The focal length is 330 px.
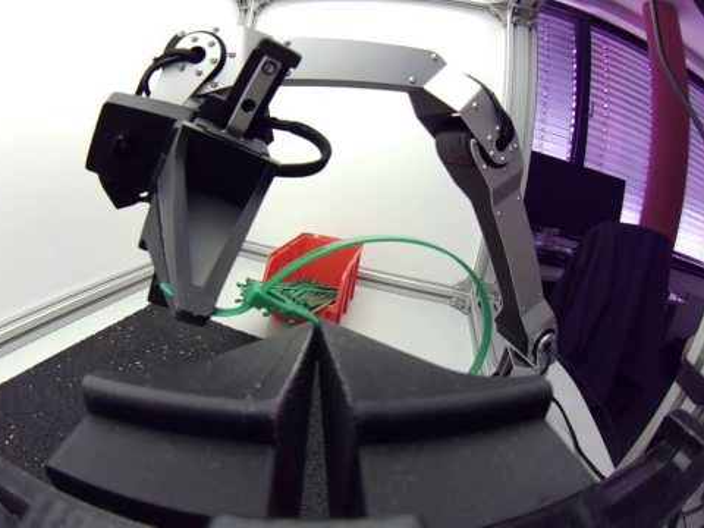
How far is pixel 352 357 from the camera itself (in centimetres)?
6.9

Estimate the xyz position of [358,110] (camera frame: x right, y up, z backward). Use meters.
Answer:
(0.023, 0.376, -0.759)

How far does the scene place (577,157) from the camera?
1991mm

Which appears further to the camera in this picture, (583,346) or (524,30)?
(583,346)

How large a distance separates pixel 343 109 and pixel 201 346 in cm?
63.5

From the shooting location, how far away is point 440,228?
2.615 feet

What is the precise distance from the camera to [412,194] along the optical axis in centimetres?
79.0

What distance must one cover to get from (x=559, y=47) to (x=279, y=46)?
286.1cm

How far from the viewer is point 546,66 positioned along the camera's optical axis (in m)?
1.908

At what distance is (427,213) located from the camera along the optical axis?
796 mm

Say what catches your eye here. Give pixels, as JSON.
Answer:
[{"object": "tie", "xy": [407, 239]}]

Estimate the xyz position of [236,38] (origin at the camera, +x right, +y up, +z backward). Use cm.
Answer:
(-7.9, 16.0, -18.7)

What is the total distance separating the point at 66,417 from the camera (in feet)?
0.809

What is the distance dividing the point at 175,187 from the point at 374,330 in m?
0.557

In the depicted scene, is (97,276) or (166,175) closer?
(166,175)

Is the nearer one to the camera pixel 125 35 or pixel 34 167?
pixel 34 167

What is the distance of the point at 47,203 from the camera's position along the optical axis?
0.370 metres

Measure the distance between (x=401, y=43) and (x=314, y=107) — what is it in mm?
282
